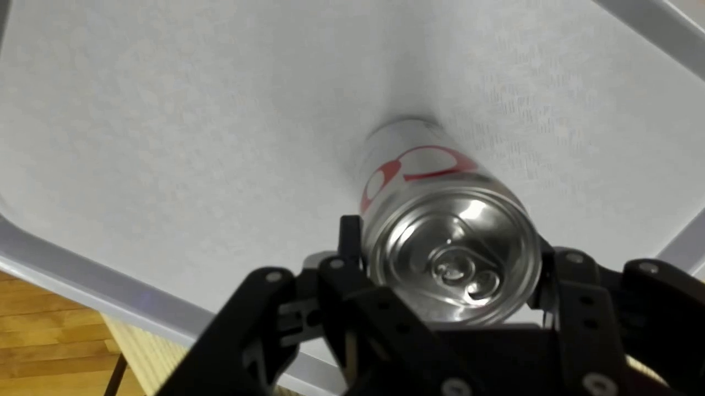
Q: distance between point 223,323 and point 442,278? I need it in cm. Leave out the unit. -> 7.2
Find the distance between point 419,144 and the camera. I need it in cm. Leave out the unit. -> 17.3
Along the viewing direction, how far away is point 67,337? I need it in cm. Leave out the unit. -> 120.3
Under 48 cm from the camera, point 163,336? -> yes
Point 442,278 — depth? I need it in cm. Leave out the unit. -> 13.5
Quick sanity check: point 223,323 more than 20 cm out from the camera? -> no
